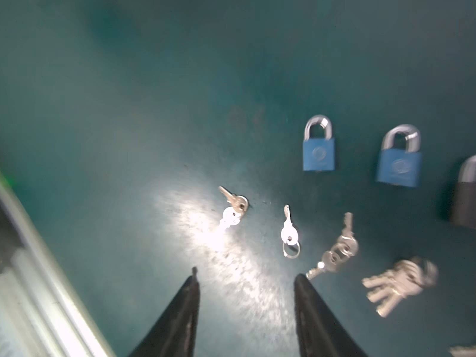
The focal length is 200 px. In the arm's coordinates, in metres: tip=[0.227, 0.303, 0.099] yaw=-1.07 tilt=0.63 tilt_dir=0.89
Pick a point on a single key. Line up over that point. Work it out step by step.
Single key: at (287, 230)
Where the gripper would land: (270, 244)
Error right in the picture ≈ 0.016 m
Error up in the picture ≈ 0.012 m
Picture right, in the arm's axes = (cos(yaw), sin(yaw)) = (cos(-1.07), sin(-1.07)) = (0.480, -0.877)
Picture up, in the arm's axes = (-sin(yaw), cos(yaw)) = (0.877, 0.480)
Move = error right × picture right + error up × picture up = 0.016 × (0.480, -0.877) + 0.012 × (0.877, 0.480) = (0.018, -0.008) m
Target = tip + move = (0.227, 0.303) + (0.018, -0.008) = (0.245, 0.295) m
Distance to move = √(0.018² + (-0.008)²) = 0.01970 m
Lined up already (within 0.02 m)? 0.01970 < 0.02, so yes
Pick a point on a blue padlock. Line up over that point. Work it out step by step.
Blue padlock: at (318, 155)
Where the gripper would land: (270, 244)
Error right in the picture ≈ 0.041 m
Error up in the picture ≈ 0.071 m
Picture right, in the arm's axes = (cos(yaw), sin(yaw)) = (cos(-1.07), sin(-1.07)) = (0.480, -0.877)
Picture up, in the arm's axes = (-sin(yaw), cos(yaw)) = (0.877, 0.480)
Move = error right × picture right + error up × picture up = 0.041 × (0.480, -0.877) + 0.071 × (0.877, 0.480) = (0.082, -0.002) m
Target = tip + move = (0.227, 0.303) + (0.082, -0.002) = (0.309, 0.301) m
Distance to move = √(0.082² + (-0.002)²) = 0.082 m
Lined up already (within 0.02 m)? 0.082 ≥ 0.02, so no
